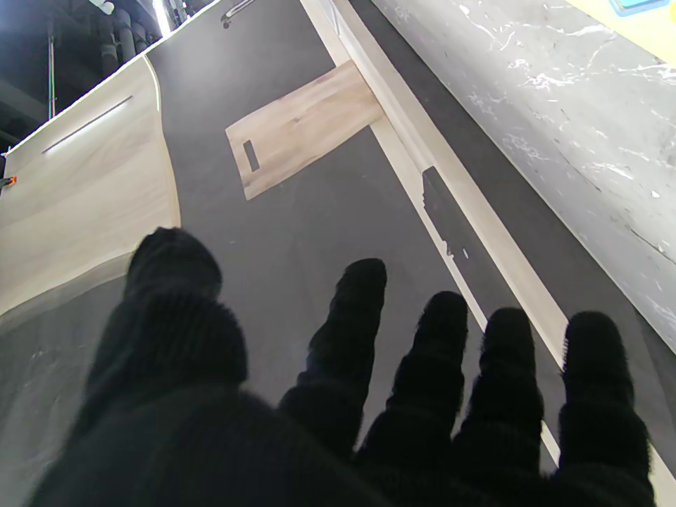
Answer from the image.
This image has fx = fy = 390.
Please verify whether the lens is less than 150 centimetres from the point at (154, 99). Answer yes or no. yes
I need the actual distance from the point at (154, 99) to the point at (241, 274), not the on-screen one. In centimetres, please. 54.6
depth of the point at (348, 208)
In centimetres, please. 63.9
